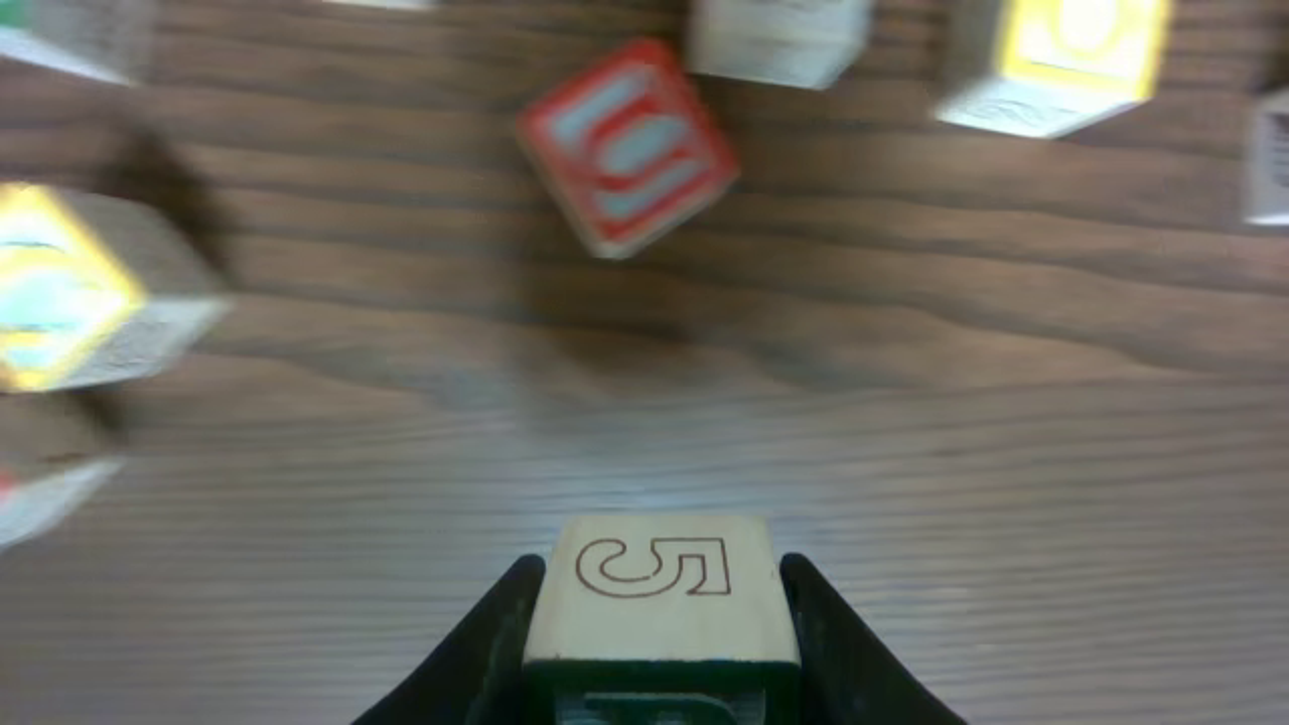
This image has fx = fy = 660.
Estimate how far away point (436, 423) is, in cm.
15.6
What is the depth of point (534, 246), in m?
0.153
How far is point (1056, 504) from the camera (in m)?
0.165
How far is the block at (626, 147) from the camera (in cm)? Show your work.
Real size ≈ 3.2 cm
Edges: (582, 76), (675, 224)
Size in pixels = √((675 − 582)² + (224 − 76)²) = 175 px
Depth = focal length × real size ÷ size in pixels = 660 × 3.2 ÷ 175 = 12.1 cm
